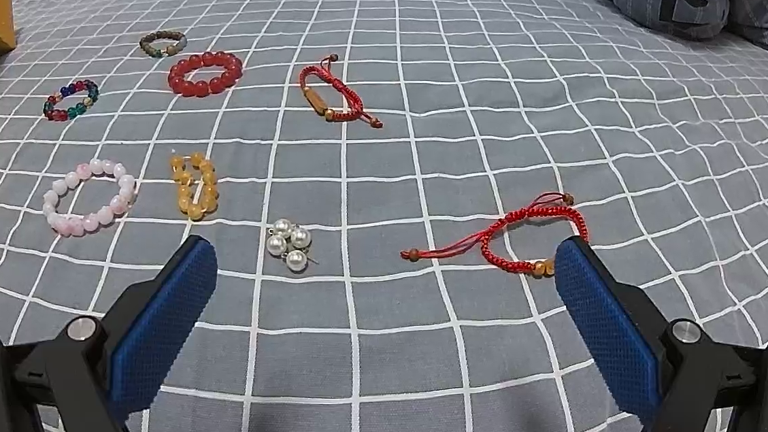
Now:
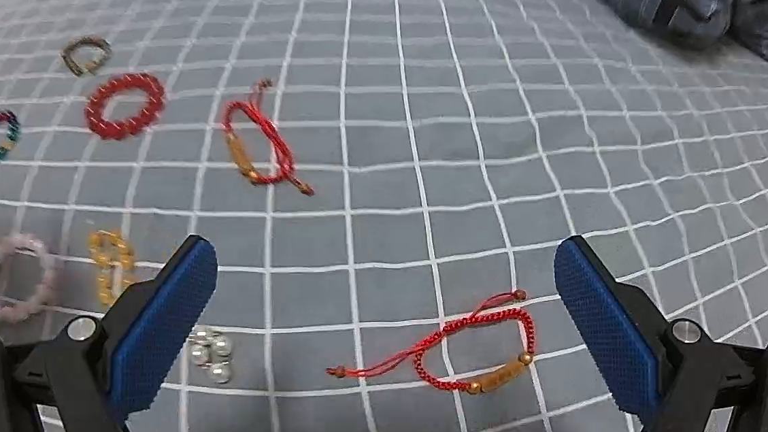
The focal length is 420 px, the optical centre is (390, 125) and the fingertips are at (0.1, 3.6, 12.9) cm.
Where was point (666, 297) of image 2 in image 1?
[700, 205]
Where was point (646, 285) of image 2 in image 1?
[679, 195]
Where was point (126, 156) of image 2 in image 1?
[209, 106]
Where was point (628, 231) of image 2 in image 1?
[655, 156]
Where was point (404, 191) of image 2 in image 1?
[459, 127]
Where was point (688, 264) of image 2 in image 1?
[714, 182]
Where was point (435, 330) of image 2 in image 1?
[497, 222]
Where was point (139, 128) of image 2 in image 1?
[220, 88]
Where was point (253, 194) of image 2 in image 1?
[328, 128]
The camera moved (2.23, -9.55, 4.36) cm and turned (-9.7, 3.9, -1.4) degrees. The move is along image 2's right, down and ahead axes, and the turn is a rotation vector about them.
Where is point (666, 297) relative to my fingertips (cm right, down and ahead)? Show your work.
Match in image 1: (700, 205)
Lens distortion: too large to triangulate
Depth by eye ≈ 22.3 cm
Right of the camera ≈ 18.9 cm
Down from the camera ≈ 11.8 cm
From the fingertips = (right, down, depth) - fingertips = (18.9, 11.8, 22.3) - (0.1, 3.6, 12.9) = (18.8, 8.2, 9.4) cm
Between the fingers? no
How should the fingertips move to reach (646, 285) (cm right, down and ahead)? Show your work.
Match in image 1: (679, 195)
Lens distortion: too large to triangulate
Depth by eye ≈ 23.0 cm
Right of the camera ≈ 17.3 cm
Down from the camera ≈ 10.8 cm
From the fingertips = (right, down, depth) - fingertips = (17.3, 10.8, 23.0) - (0.1, 3.6, 12.9) = (17.2, 7.2, 10.1) cm
Between the fingers? no
